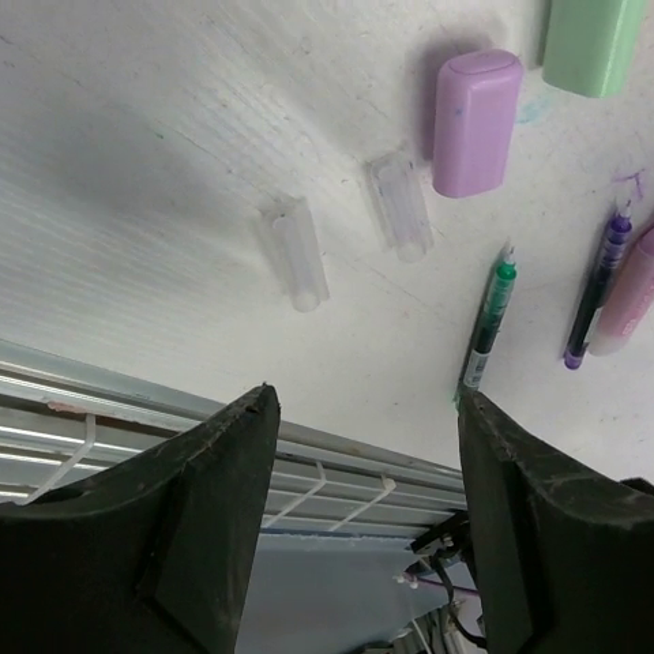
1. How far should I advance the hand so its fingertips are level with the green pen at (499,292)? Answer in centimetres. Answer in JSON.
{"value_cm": 7.9}
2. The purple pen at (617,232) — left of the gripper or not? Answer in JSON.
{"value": false}
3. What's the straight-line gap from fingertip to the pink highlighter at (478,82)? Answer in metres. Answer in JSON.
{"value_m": 0.088}
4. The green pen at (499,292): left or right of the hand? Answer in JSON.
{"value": "right"}
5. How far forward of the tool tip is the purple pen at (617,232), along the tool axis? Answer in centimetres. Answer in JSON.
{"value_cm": 9.8}
